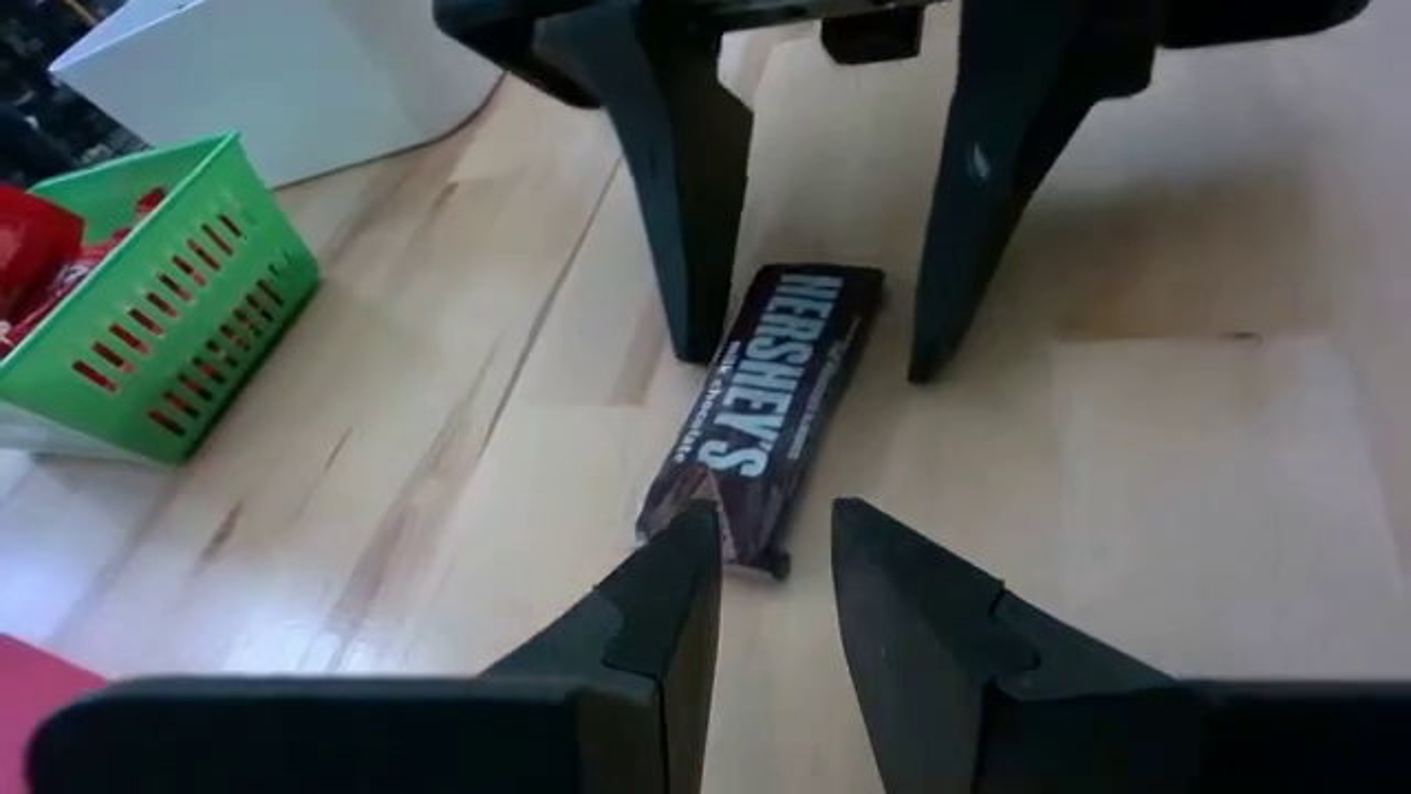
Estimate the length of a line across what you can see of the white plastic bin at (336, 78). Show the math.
True size ≈ 18.3 cm
Edges: (82, 92), (488, 92)
Size in the image = 488 - 82 = 406 px
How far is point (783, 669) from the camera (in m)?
0.120
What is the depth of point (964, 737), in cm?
6.2
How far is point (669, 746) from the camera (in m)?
0.062
